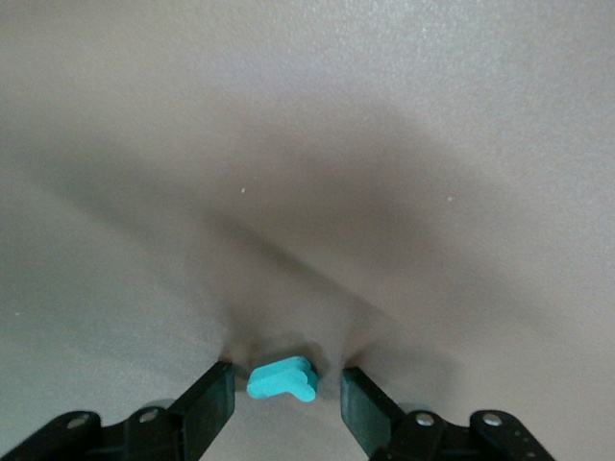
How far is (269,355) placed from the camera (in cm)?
14.3

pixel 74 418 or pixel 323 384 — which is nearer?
pixel 74 418

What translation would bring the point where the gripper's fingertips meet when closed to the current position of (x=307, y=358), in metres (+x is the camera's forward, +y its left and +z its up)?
(-0.022, -0.009, 0.015)

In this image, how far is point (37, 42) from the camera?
11.1 centimetres

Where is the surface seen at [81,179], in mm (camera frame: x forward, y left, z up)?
(125, 77, 19)

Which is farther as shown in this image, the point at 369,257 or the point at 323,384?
the point at 323,384

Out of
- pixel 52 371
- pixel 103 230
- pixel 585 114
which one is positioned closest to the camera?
pixel 585 114

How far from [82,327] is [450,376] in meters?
0.14

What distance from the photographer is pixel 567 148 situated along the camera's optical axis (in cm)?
10.9

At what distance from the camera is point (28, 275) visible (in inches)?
5.51

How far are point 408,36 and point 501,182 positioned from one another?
0.05m

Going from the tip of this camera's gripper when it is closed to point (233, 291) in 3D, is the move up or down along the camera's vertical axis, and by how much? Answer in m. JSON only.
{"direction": "up", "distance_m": 0.042}

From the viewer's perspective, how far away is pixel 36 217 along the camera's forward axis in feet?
0.43

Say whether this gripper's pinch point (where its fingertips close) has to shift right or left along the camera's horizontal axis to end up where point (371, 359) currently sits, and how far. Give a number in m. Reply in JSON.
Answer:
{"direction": "right", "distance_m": 0.033}

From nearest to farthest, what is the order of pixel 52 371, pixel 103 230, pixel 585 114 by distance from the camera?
pixel 585 114, pixel 103 230, pixel 52 371

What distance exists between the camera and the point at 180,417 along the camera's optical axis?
0.11 metres

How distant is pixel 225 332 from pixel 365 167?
0.08 meters

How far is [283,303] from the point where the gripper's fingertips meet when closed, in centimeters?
4.8

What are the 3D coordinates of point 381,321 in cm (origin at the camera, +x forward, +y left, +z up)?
(13.4, -2.6, -3.1)

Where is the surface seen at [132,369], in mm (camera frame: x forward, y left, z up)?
(152, 73, -55)

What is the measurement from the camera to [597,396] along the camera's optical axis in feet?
0.45

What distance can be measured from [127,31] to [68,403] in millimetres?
153

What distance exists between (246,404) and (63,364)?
7.8cm

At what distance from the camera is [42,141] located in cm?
12.1

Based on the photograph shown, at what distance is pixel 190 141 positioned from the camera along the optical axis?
0.386 ft

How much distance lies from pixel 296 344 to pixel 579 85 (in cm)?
12.2
